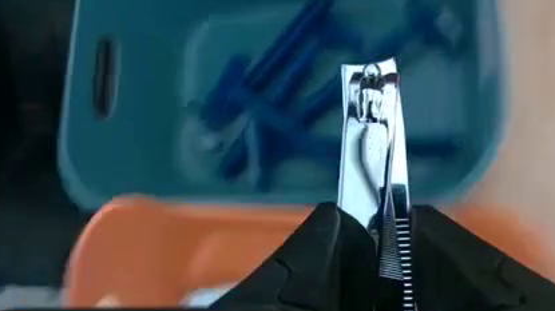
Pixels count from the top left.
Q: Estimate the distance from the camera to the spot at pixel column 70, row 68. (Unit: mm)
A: It's about 232 millimeters away.
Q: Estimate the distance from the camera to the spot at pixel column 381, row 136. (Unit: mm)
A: It's about 97 millimeters away.
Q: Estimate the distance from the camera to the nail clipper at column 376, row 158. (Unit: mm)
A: It's about 96 millimeters away.
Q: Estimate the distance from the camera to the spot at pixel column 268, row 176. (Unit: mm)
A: It's about 251 millimeters away.
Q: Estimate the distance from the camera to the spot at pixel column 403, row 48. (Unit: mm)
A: It's about 236 millimeters away.
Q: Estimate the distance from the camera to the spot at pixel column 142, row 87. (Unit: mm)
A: It's about 265 millimeters away.
